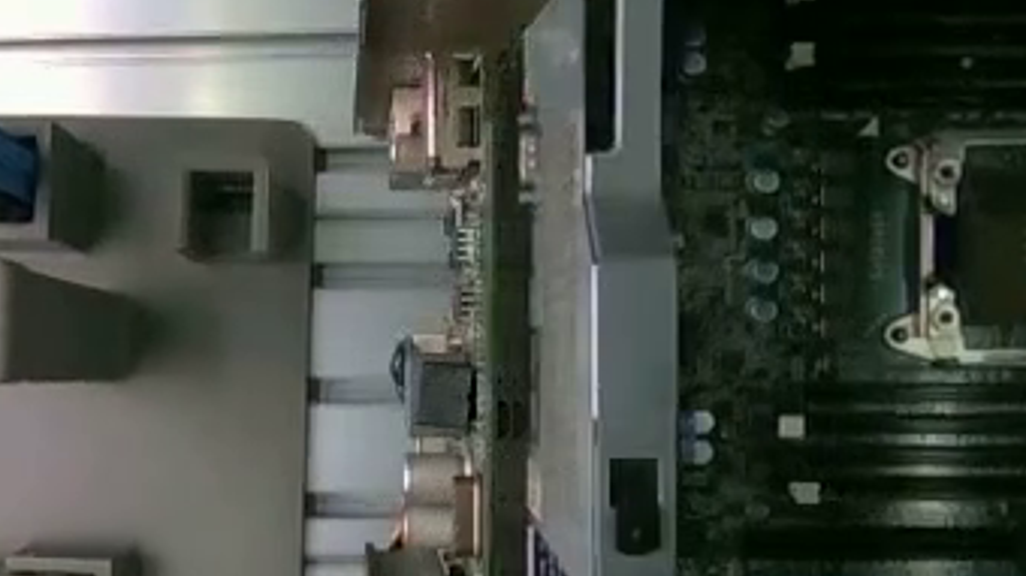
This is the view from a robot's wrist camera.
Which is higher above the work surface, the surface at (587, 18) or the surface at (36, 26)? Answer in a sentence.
The surface at (587, 18) is higher.

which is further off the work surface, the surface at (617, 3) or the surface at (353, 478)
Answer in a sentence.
The surface at (617, 3) is higher.

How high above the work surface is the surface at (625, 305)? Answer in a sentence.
It's 0.163 metres up.

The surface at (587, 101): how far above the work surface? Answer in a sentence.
It's 0.148 metres up.

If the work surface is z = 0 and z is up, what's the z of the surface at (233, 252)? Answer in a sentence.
Its height is 0.020 metres.

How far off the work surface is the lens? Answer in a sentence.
The camera is at 0.404 metres.

